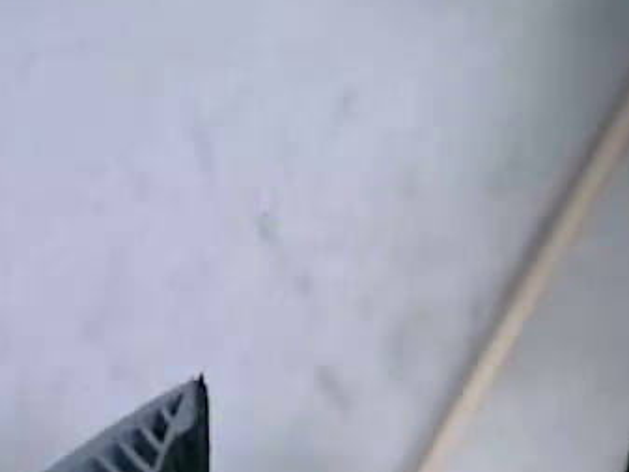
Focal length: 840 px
Along the viewing direction, how far away is point 609,13? [centimeters] 26.5cm
Roughly how far is point 124,191 from point 357,234 in the actual scene? [centimeters] 7.6cm
Which one is closer up, point 320,32 or point 357,234? Point 357,234
Point 489,81 vs point 510,402: how much deeper into the scene is the first? [centimeters] 5.2cm
